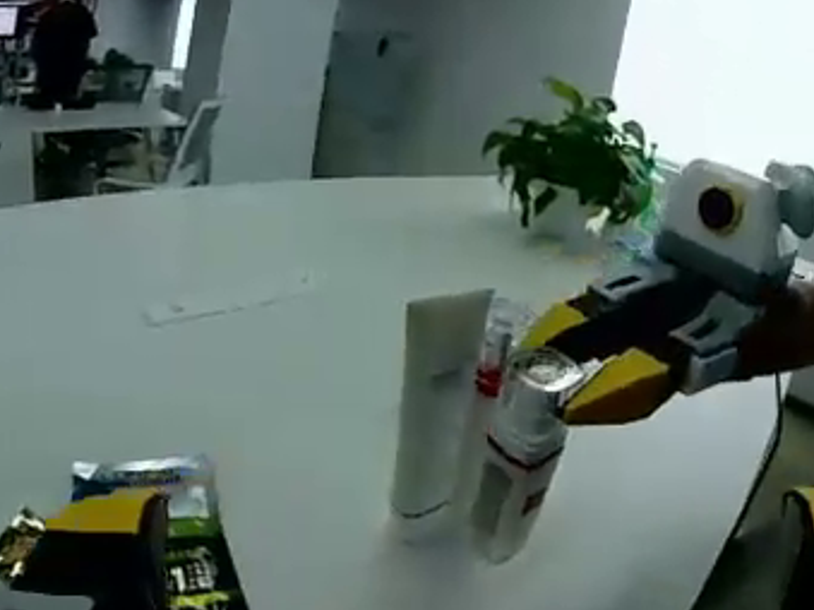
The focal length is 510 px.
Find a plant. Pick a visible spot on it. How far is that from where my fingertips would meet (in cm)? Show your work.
Where the fingertips would meet: at (468, 464), depth ≈ 12.4 cm
Plant: at (582, 154), depth ≈ 105.7 cm
Forward = object depth − fingertip depth = 105.7 − 12.4 = 93.3 cm
Right of the fingertips ≈ 22.6 cm
Down from the fingertips ≈ -29.4 cm
Straight-line distance = √(forward² + right² + down²) = √(93.3² + 22.6² + (-29.4)²) = 100.4 cm
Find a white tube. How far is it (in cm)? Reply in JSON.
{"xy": [445, 327], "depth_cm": 26.4}
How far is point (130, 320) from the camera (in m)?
0.483
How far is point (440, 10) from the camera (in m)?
3.233
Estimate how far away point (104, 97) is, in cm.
273.5
